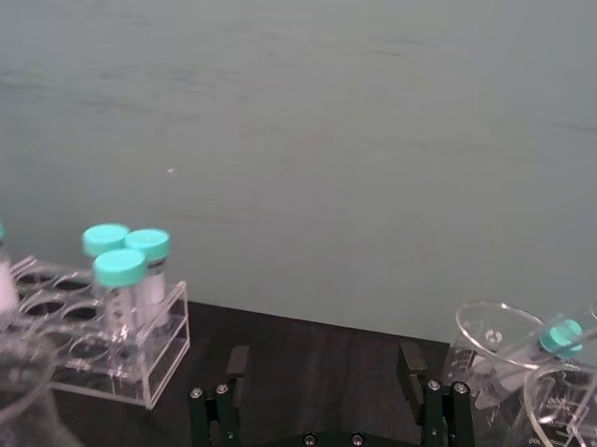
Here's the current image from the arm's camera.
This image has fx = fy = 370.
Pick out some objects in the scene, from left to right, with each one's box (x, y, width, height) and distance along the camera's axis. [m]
clear tube rack: [10, 256, 180, 153]; 0.354 m
tube with teal cap: [82, 224, 49, 38]; 0.287 m
tube with teal cap: [93, 249, 54, 90]; 0.252 m
tube with teal cap: [124, 229, 47, 99]; 0.286 m
clear glass beaker: [442, 301, 101, 84]; 0.310 m
tube with teal cap: [475, 319, 108, 91]; 0.238 m

